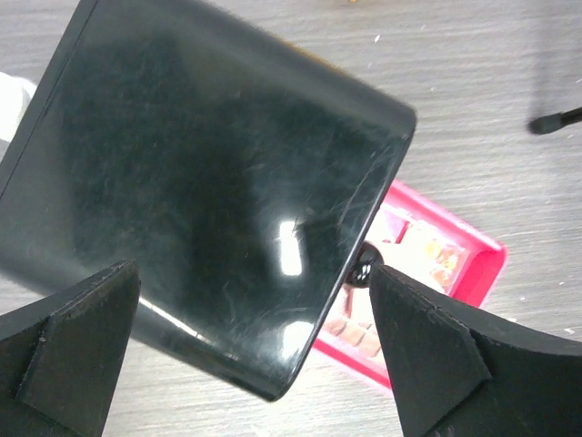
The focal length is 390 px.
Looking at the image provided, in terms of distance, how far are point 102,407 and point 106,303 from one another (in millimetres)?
30

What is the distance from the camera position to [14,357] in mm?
69

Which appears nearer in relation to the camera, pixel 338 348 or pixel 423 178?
pixel 338 348

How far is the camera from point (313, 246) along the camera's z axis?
21.1 cm

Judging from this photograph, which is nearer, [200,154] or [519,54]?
[200,154]

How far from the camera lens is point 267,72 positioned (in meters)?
0.207

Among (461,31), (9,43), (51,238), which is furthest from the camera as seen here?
(461,31)

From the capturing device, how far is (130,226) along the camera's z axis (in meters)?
0.199

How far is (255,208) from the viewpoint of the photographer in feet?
0.679

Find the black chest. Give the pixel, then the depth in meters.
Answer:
(194, 182), 0.202 meters

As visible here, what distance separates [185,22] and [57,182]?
107 millimetres

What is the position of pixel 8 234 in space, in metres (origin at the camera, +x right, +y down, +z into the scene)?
(-0.145, 0.008, 0.190)

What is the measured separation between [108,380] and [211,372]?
4.32 inches

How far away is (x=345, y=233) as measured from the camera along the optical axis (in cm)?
21.3

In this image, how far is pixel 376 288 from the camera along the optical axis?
141 millimetres

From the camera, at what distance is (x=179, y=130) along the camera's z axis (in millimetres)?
201

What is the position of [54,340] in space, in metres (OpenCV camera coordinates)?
(-0.053, 0.027, 0.083)

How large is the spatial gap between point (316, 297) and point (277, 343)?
0.105 ft
